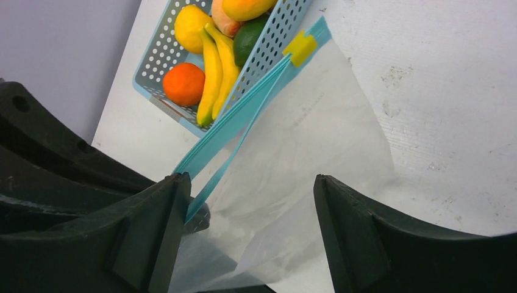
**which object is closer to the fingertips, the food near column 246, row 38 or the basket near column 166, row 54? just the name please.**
The food.

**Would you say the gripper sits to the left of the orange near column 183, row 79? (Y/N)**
N.

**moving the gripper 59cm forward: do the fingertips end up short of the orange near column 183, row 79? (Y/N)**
N.

